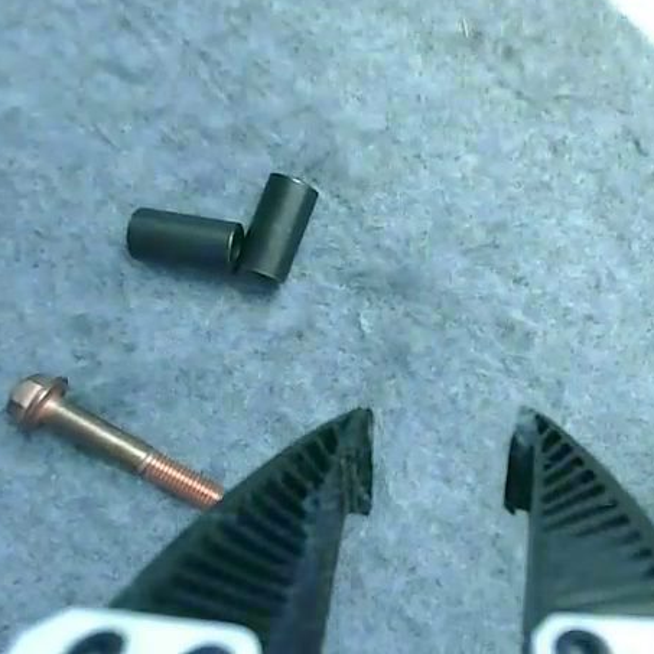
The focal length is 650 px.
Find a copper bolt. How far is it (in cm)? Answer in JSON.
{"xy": [38, 402], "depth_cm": 20.7}
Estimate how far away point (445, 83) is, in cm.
24.1
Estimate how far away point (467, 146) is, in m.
0.24
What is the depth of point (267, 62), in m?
0.23
